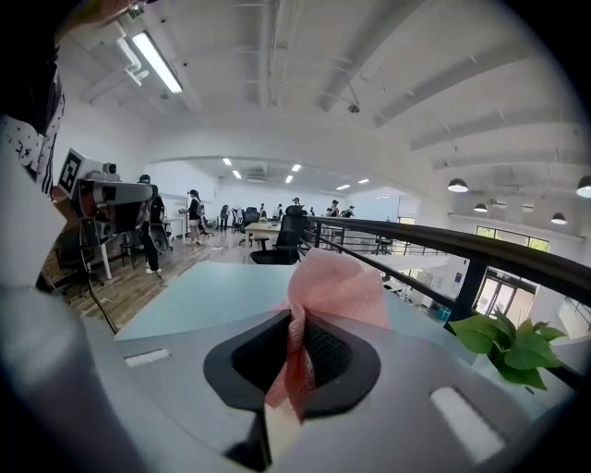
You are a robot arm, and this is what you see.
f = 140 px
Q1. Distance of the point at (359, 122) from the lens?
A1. Around 2.85 m.

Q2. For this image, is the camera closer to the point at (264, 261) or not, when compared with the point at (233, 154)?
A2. yes

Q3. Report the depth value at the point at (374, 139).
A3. 3.09 m.

